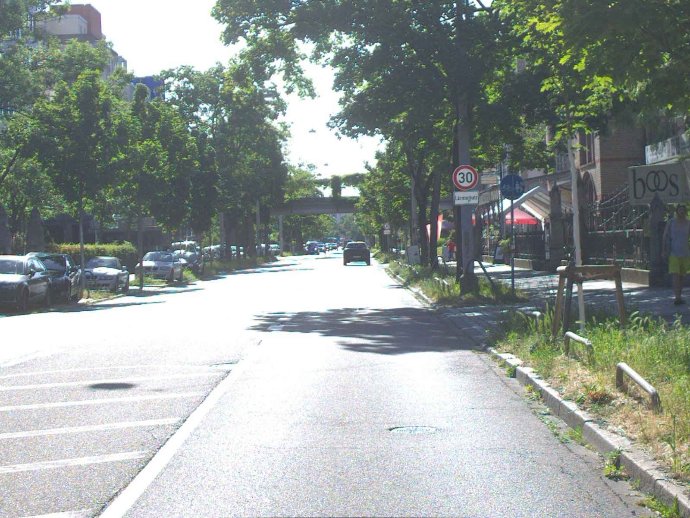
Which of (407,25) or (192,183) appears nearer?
(407,25)

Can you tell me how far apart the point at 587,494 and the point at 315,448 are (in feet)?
7.53

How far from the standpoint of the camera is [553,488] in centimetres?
875

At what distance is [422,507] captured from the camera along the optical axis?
26.7 ft

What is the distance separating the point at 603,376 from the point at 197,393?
376 centimetres

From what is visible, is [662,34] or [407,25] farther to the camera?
[407,25]

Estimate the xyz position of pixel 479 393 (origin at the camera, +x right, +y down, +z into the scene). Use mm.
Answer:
(1254, 1248, 13765)

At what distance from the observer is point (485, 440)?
10.9 metres

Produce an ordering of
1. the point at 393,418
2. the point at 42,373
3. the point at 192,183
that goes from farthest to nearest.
the point at 192,183
the point at 42,373
the point at 393,418

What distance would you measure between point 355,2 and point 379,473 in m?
26.7

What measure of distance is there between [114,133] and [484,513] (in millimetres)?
42102

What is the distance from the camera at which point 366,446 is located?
10351 millimetres

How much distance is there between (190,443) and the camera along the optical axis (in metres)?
10.5

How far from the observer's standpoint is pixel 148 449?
33.6 feet

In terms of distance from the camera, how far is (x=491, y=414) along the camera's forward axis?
12331 mm

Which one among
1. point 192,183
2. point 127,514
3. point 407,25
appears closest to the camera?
point 127,514

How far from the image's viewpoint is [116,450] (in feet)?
33.6

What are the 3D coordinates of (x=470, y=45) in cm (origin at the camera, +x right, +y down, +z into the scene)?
(286, -482, 3367)

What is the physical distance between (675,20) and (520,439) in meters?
3.16

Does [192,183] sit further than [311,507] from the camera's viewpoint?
Yes

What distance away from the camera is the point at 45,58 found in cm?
6646

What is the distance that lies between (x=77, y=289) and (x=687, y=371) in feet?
114

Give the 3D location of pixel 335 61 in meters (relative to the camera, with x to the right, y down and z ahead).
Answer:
(-0.24, -5.23, 39.43)
